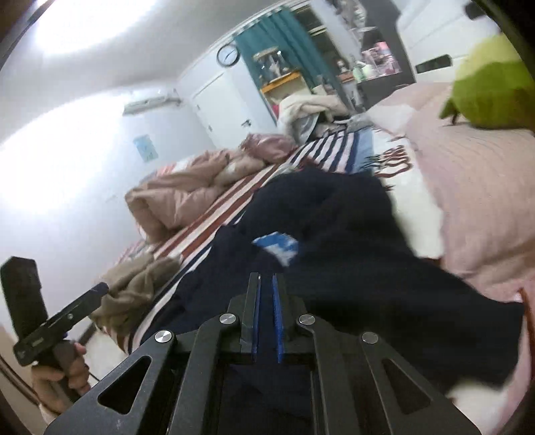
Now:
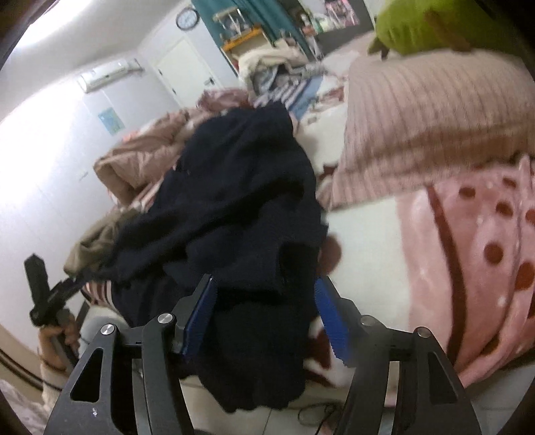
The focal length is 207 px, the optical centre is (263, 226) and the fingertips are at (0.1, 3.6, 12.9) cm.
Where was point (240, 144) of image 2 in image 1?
[344, 221]
